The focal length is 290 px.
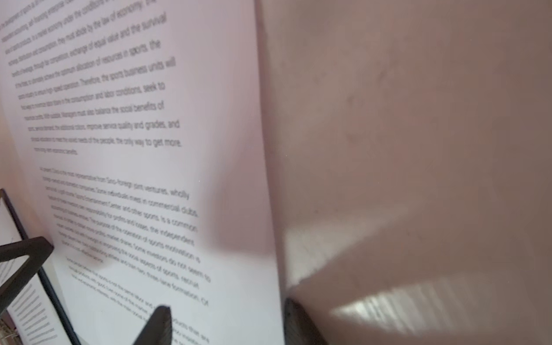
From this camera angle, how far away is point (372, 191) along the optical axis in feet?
0.249

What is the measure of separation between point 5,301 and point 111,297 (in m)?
0.102

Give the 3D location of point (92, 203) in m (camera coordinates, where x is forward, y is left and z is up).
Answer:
(0.149, 0.101, -0.017)

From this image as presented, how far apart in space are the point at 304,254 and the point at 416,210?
0.108 feet

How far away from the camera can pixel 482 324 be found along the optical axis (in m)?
0.074

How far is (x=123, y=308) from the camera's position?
0.555 ft

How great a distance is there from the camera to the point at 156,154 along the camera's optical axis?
4.33 inches

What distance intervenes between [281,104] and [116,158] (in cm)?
8.7

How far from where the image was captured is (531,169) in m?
0.061

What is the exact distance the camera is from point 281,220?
0.091 m

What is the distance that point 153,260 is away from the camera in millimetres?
135

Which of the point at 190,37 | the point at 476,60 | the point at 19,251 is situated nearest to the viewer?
the point at 476,60

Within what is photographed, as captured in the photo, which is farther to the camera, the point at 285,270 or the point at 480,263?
the point at 285,270

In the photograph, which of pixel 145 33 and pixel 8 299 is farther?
pixel 8 299

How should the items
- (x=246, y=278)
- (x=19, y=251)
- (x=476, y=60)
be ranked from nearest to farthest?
(x=476, y=60) → (x=246, y=278) → (x=19, y=251)

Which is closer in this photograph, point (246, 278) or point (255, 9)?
point (255, 9)

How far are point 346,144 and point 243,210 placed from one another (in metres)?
0.040

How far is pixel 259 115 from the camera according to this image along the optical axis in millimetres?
83

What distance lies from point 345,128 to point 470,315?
0.153 feet

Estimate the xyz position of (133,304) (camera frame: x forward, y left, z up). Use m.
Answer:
(0.160, 0.082, -0.070)

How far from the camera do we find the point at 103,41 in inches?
4.12

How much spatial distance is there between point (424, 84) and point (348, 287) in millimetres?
53

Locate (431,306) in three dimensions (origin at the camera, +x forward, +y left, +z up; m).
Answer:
(0.078, -0.035, -0.029)
